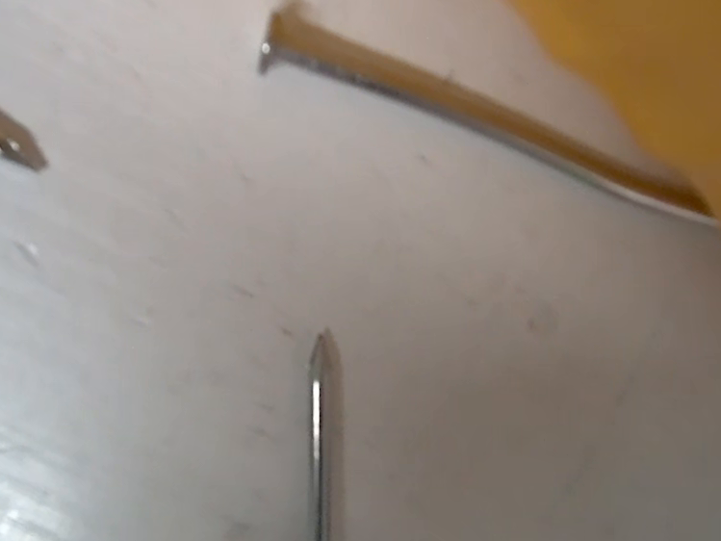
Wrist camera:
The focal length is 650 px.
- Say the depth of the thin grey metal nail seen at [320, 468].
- 73 mm
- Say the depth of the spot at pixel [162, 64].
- 64 mm
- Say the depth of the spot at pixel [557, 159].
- 74 mm
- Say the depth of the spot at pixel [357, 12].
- 67 mm
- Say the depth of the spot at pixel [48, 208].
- 64 mm
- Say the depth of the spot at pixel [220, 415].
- 70 mm
